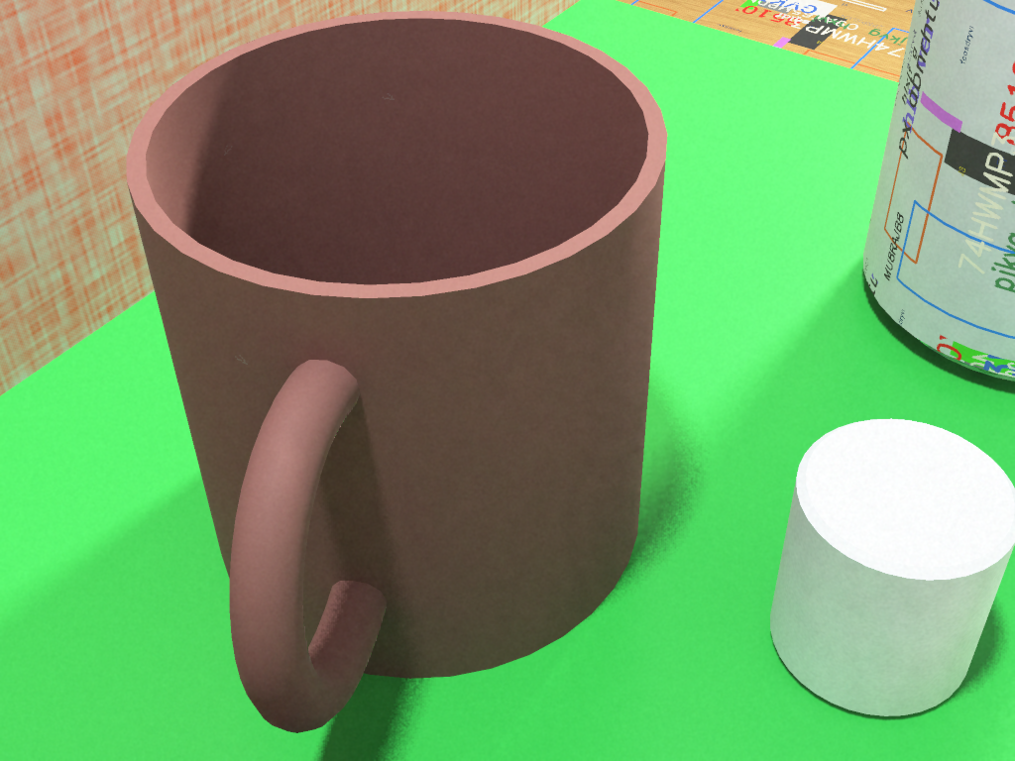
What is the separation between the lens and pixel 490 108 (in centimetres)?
24.6

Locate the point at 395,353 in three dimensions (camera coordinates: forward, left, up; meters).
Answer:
(0.182, 0.016, 0.004)

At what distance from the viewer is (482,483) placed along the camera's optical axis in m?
0.202

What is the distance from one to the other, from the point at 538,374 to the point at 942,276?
0.414 feet

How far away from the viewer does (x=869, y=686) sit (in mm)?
219

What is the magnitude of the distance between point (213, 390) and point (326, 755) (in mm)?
68

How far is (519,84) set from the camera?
0.240 meters

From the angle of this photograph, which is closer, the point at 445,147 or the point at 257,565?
the point at 257,565

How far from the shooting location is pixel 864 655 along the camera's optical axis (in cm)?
21.5

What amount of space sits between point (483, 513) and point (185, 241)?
0.207 ft

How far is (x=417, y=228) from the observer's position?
0.878 feet

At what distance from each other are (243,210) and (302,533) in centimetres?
9.3

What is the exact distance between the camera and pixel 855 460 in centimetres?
21.7

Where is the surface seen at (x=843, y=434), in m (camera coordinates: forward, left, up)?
(0.222, -0.058, -0.009)

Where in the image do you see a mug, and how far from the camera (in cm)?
(428, 380), 18.5 cm

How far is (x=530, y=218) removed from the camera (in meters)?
0.259
